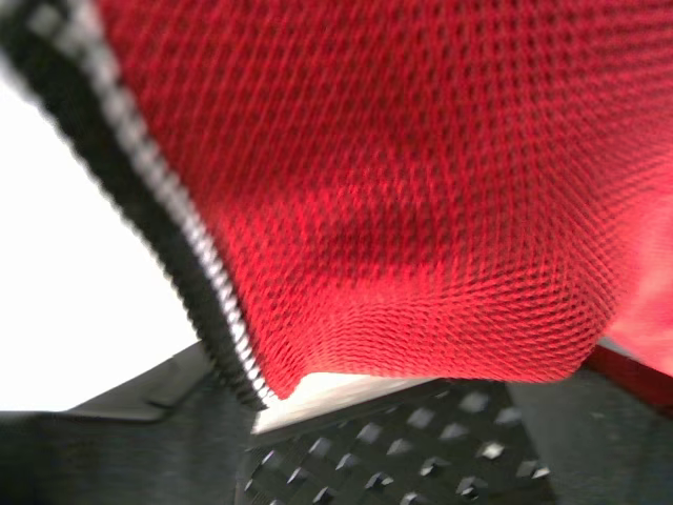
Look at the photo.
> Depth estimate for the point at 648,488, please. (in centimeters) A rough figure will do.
6
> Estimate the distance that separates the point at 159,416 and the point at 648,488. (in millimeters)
69
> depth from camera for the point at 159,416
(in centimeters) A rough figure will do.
5
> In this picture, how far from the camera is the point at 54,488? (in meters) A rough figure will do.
0.04
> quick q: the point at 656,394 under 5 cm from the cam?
no
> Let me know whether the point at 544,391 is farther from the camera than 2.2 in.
yes
